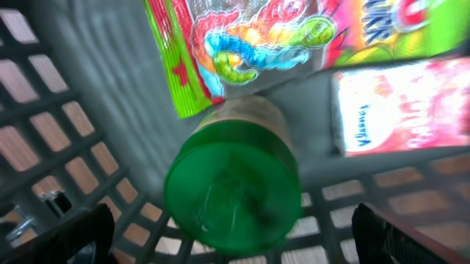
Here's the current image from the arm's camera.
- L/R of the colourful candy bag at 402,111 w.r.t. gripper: right
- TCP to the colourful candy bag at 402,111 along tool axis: 5.8 centimetres
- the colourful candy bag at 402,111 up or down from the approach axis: up
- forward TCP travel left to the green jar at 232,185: 1.4 centimetres
